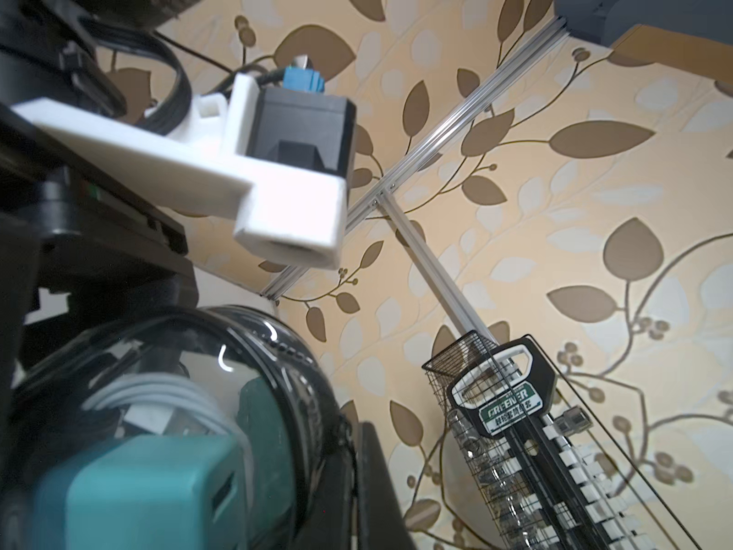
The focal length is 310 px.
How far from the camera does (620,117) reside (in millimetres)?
580

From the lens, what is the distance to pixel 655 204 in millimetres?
504

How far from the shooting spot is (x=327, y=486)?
0.231ft

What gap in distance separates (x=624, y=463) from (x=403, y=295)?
0.403 metres

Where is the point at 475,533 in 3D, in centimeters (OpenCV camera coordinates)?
(15.9, 35.5, 47.2)

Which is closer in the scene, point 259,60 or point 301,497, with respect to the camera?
point 301,497

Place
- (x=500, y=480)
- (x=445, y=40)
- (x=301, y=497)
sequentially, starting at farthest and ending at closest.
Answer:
(x=445, y=40), (x=500, y=480), (x=301, y=497)

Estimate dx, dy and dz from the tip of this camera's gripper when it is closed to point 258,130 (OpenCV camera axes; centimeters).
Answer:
(-3.0, -9.3, 0.2)

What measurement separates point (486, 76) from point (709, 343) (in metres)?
0.623

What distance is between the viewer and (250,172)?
96 millimetres

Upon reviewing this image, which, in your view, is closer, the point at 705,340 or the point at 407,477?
the point at 705,340

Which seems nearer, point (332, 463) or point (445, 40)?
point (332, 463)

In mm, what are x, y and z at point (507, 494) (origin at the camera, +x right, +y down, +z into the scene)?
(150, 219, 345)

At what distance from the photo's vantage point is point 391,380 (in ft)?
2.047

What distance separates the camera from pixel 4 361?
0.060 m

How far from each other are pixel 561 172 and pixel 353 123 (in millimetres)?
632

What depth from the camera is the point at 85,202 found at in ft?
0.277

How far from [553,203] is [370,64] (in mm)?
428

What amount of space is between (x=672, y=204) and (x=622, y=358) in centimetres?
23.6

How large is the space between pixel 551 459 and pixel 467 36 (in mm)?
720

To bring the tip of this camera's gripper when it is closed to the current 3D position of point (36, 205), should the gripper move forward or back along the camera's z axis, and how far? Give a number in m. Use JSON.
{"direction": "back", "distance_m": 0.023}

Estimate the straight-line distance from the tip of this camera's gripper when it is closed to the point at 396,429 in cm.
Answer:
53.8

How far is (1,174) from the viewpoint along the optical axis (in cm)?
6.7

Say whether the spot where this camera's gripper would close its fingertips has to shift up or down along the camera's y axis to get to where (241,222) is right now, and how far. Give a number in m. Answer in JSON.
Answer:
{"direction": "up", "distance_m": 0.066}

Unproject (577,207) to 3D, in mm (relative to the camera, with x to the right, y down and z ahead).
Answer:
(366, -111, 561)

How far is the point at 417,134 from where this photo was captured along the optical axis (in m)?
0.757

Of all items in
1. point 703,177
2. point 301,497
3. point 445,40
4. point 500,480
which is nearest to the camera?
point 301,497
